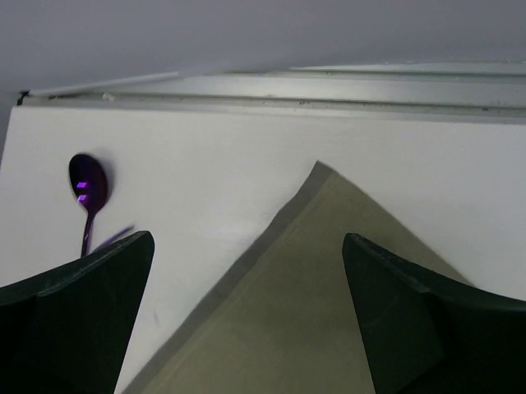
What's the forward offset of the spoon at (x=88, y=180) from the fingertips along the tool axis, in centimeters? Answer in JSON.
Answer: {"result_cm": 11.2}
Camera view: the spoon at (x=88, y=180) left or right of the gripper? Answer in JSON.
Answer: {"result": "left"}
